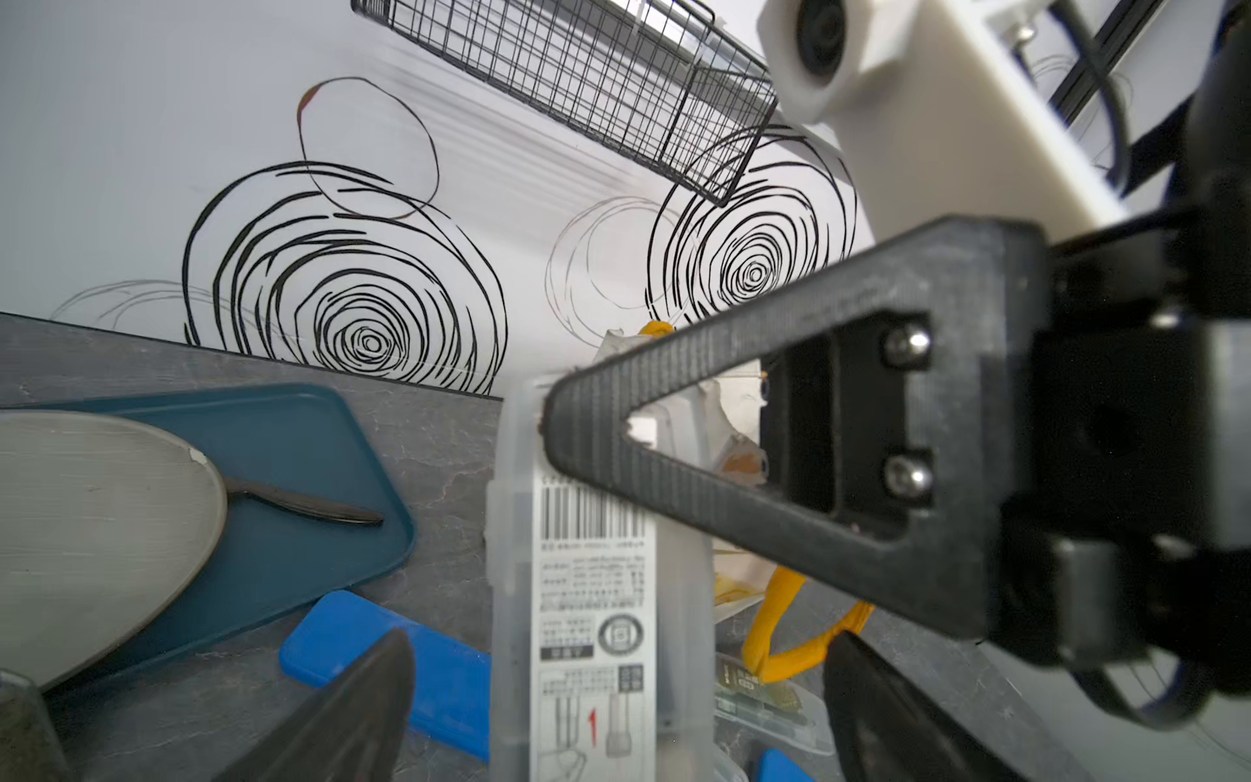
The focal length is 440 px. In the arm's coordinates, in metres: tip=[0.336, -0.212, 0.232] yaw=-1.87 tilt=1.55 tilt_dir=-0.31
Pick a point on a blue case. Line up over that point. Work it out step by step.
Blue case: pixel (345, 623)
Spot straight below the gripper: (622, 642)
Offset right in the picture ≈ -0.099 m
Offset up in the picture ≈ 0.118 m
Picture right, in the arm's axes = (cos(yaw), sin(yaw)) = (cos(-1.87), sin(-1.87)) = (-0.295, -0.956)
Picture up, in the arm's axes = (-sin(yaw), cos(yaw)) = (0.956, -0.295)
Move = offset right × picture right + offset up × picture up = -0.099 × (-0.295, -0.956) + 0.118 × (0.956, -0.295) = (0.142, 0.060) m
New position = tip + move = (0.336, -0.212) + (0.142, 0.060) = (0.478, -0.152) m
Length of the move = √(0.142² + 0.060²) = 0.154 m
Lined up before moving (within 0.02 m)? 0.154 ≥ 0.02, so no
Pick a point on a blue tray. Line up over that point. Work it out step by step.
Blue tray: pixel (280, 435)
Spot straight below the gripper: (622, 642)
Offset right in the picture ≈ -0.227 m
Offset up in the picture ≈ 0.257 m
Picture right, in the arm's axes = (cos(yaw), sin(yaw)) = (cos(-1.87), sin(-1.87)) = (-0.295, -0.956)
Picture up, in the arm's axes = (-sin(yaw), cos(yaw)) = (0.956, -0.295)
Move = offset right × picture right + offset up × picture up = -0.227 × (-0.295, -0.956) + 0.257 × (0.956, -0.295) = (0.313, 0.141) m
New position = tip + move = (0.336, -0.212) + (0.313, 0.141) = (0.649, -0.071) m
Length of the move = √(0.313² + 0.141²) = 0.343 m
Lined up before moving (within 0.02 m)? 0.343 ≥ 0.02, so no
